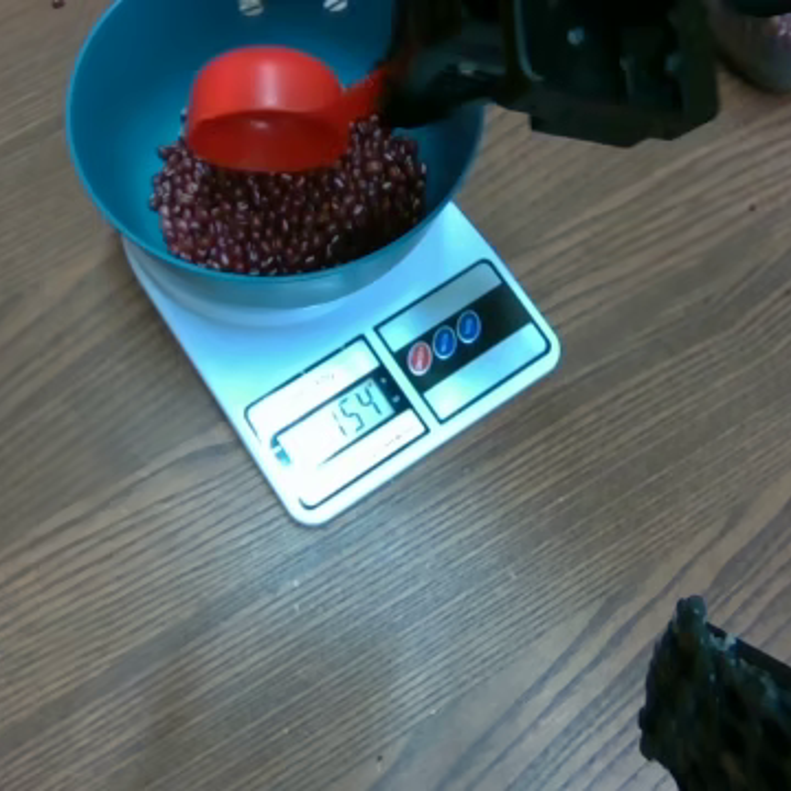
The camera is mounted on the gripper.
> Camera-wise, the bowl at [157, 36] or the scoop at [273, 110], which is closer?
The nearer one is the scoop.
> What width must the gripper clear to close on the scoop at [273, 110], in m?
Close to 0.058 m.
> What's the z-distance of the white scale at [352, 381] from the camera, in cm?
Depth: 33.3 cm.
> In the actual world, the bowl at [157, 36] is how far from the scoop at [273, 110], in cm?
About 10.1 cm apart.
